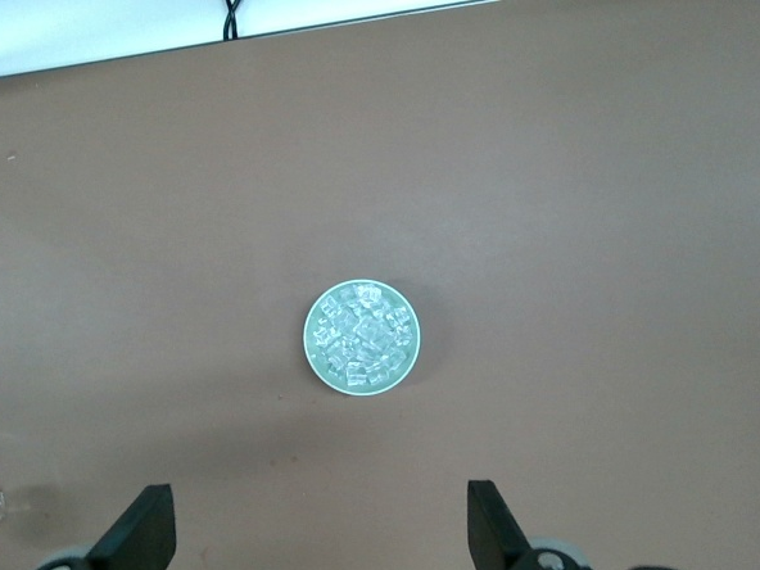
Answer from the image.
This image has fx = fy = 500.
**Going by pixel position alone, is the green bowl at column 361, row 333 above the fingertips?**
Yes.

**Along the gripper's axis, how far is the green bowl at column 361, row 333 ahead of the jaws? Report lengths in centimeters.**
Around 42.5 cm.

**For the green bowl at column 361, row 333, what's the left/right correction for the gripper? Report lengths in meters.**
0.023 m to the right.

